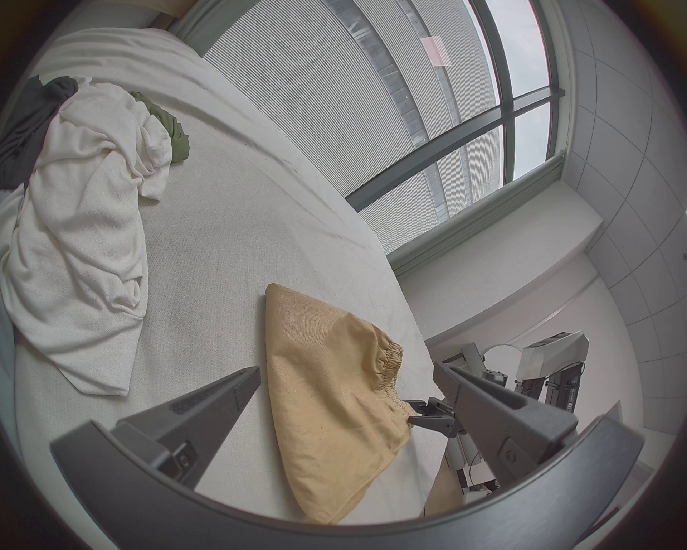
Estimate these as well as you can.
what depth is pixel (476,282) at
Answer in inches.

Around 64.5in.

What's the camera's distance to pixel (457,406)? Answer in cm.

It's roughly 6.8cm from the lens.

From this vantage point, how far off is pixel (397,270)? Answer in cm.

The camera is 191.9cm from pixel (397,270).

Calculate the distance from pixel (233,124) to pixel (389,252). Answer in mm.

Around 1784mm.

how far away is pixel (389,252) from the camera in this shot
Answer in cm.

Around 194.2cm.

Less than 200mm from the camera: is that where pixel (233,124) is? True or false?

false

